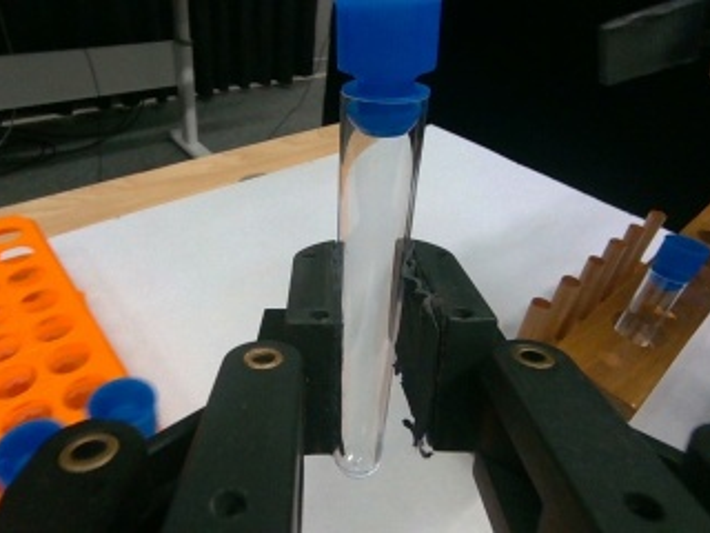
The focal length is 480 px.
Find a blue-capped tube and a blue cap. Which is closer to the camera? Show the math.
Blue-capped tube: at (387, 27), depth ≈ 5.9 cm
Blue cap: at (682, 256), depth ≈ 18.6 cm
Compare the depths: 5.9 < 18.6
Closer to the camera: blue-capped tube
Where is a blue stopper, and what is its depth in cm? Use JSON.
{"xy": [21, 440], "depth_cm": 10.9}
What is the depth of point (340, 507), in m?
0.220
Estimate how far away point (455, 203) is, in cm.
45.7
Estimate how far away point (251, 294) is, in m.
0.328
